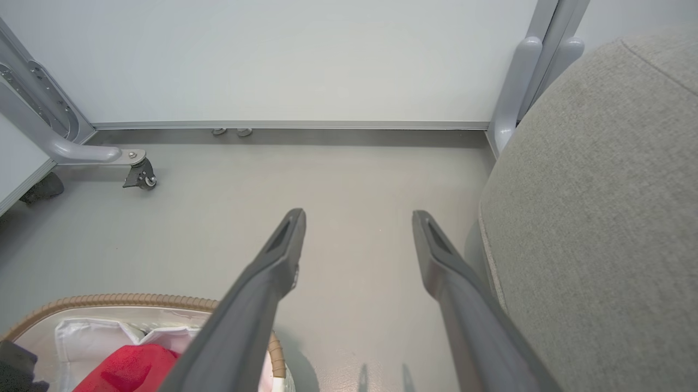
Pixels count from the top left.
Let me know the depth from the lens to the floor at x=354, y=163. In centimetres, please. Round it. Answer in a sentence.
The estimated depth of the floor at x=354, y=163 from the camera is 58 centimetres.

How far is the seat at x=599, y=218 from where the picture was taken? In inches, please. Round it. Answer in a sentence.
The seat at x=599, y=218 lies at roughly 6 inches from the camera.

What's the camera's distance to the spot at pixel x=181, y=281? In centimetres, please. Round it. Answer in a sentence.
Along the camera's viewing axis, the spot at pixel x=181, y=281 is 43 centimetres out.

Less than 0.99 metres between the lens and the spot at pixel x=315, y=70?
Yep

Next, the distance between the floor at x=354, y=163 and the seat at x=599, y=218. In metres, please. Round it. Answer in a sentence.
Taking depth into account, the floor at x=354, y=163 and the seat at x=599, y=218 are 0.46 metres apart.

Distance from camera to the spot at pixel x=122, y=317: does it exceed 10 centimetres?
Yep

